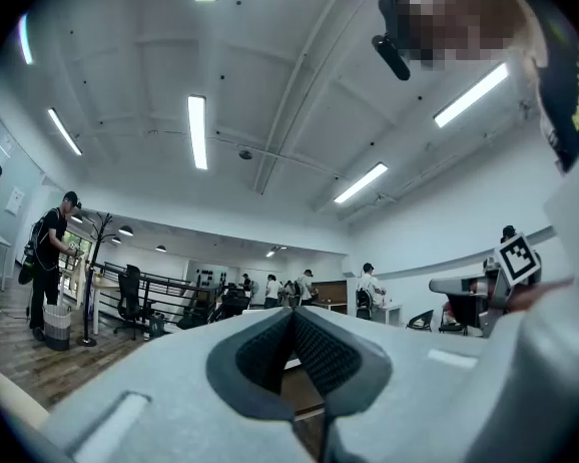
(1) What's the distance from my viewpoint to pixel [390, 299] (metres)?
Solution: Estimated at 2.97 meters.
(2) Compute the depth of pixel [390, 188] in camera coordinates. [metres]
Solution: It's roughly 3.12 meters from the lens.
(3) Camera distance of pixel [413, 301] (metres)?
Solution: I'd estimate 2.45 meters.
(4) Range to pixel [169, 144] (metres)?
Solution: 2.47 meters, roughly.
